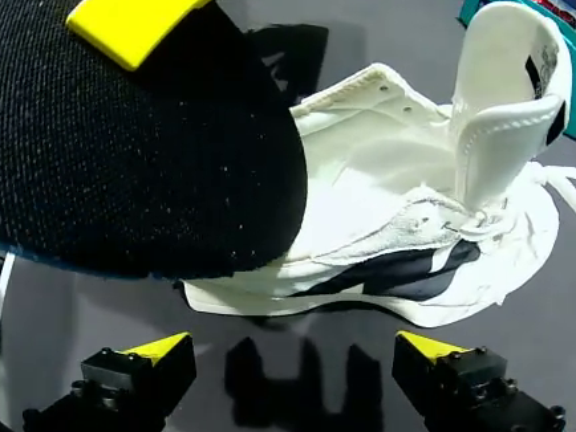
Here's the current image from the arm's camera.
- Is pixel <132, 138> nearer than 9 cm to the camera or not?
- yes
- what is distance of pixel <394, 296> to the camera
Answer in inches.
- It's roughly 5.6 in from the lens.
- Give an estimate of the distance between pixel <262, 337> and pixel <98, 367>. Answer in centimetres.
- Approximately 12.2 cm.
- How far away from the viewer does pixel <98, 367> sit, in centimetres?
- The camera is 5.7 cm from pixel <98, 367>.
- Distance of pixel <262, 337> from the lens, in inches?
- The camera is 6.6 in from pixel <262, 337>.
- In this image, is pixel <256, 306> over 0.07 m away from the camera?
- yes
